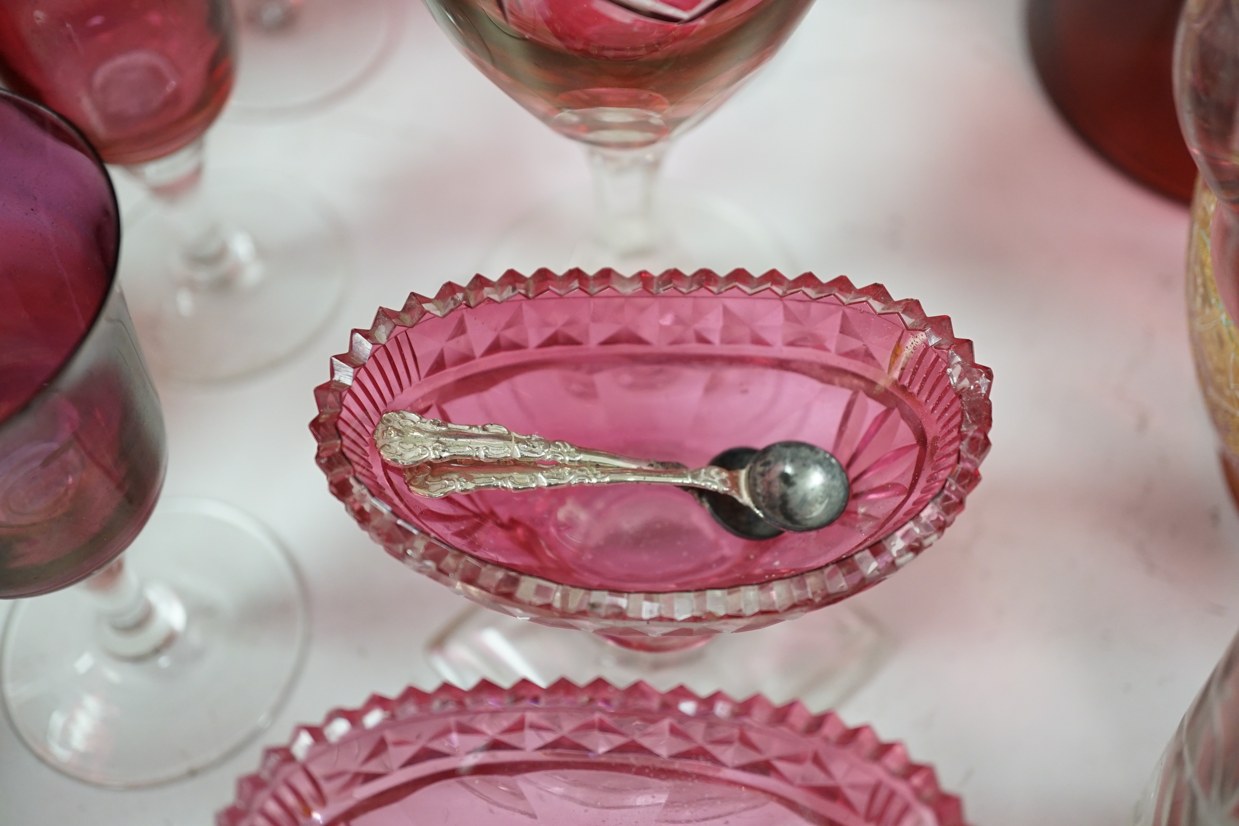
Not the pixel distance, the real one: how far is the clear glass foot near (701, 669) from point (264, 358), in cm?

8.2

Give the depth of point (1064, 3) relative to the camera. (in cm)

28.3

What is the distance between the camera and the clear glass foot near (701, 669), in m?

0.257

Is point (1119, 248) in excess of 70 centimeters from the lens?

Nope.

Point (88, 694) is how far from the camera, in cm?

26.2

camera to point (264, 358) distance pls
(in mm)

280

